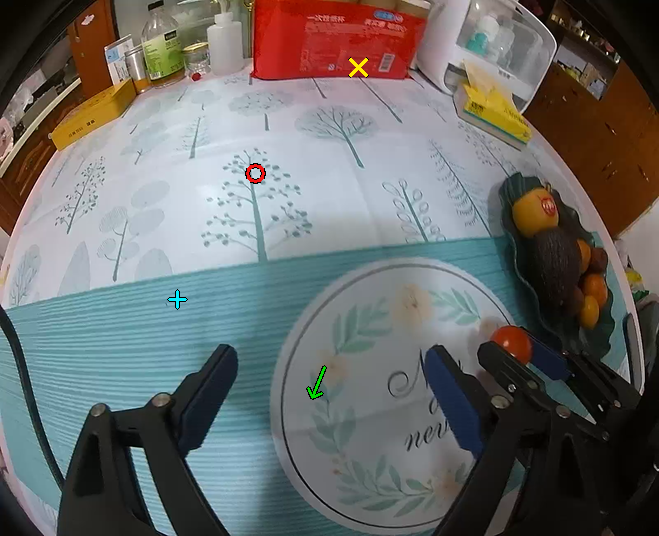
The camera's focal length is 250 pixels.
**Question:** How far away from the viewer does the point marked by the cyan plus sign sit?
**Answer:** 15.1 centimetres.

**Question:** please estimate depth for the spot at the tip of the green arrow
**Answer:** 13.8 centimetres.

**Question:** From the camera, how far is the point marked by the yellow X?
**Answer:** 30.7 centimetres.

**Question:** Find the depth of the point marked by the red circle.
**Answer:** 20.5 centimetres.

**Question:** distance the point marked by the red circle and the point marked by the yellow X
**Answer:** 30.0 centimetres.

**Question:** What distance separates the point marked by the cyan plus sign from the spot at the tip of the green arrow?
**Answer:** 11.0 centimetres.

